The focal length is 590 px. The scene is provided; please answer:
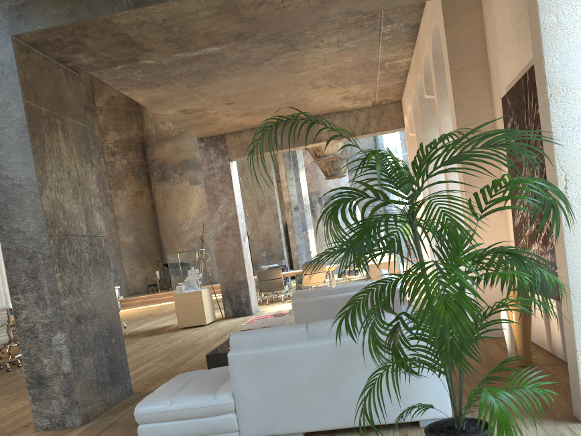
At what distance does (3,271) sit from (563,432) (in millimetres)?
17952

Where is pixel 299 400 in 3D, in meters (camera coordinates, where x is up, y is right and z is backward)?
(-1.15, 0.06, -3.63)

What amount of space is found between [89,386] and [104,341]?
0.55m

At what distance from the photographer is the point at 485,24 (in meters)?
6.18

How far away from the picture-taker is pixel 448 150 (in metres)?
2.61

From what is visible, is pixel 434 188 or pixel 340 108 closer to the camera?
pixel 434 188

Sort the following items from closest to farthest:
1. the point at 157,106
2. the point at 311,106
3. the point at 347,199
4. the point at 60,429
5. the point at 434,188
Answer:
the point at 347,199, the point at 60,429, the point at 434,188, the point at 157,106, the point at 311,106

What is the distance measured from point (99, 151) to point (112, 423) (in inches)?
936

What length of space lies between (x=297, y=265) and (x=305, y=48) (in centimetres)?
1087

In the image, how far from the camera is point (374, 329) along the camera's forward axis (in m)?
2.81

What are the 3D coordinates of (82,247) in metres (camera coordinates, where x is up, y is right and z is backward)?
(-0.28, -1.93, -5.45)

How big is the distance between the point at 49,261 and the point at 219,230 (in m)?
7.72

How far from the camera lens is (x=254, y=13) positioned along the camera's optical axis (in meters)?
5.33

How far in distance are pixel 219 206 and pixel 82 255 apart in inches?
284

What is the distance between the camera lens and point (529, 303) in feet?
9.25

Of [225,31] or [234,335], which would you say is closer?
[234,335]

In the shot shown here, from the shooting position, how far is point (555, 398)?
3741mm

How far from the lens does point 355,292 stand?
6.92 metres

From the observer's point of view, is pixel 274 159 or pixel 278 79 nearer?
pixel 278 79

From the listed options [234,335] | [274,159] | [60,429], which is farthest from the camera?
[274,159]

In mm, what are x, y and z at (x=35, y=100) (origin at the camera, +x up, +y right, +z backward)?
(980, -2168, -5149)

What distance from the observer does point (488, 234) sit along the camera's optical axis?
6.15 metres

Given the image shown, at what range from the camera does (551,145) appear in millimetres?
3318
